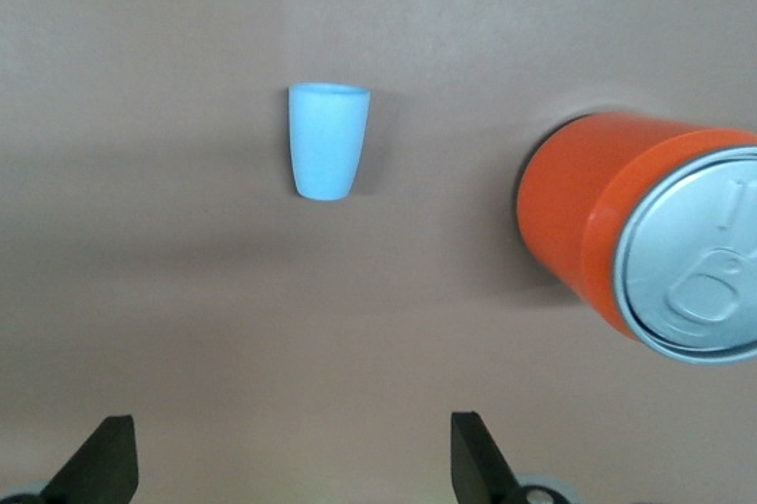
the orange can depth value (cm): 38.0
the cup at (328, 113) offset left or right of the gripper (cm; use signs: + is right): 1.3
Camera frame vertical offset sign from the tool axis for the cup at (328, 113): up
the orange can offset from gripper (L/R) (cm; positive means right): 23.8
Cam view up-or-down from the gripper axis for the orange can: up
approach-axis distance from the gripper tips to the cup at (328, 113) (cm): 34.6
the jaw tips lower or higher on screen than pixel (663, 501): higher
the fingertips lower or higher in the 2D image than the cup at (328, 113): lower
